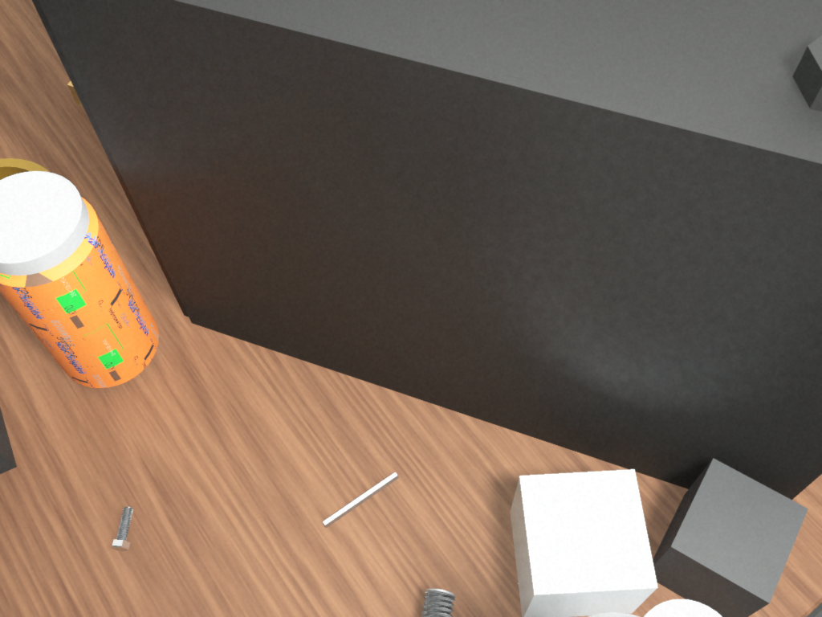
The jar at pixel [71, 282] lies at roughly 0.441m from the camera.
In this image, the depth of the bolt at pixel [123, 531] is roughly 0.484m.
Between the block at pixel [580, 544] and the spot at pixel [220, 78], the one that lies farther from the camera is the block at pixel [580, 544].
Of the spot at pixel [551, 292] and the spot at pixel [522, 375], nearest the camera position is the spot at pixel [551, 292].
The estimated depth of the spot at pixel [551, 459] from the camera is 0.509m.
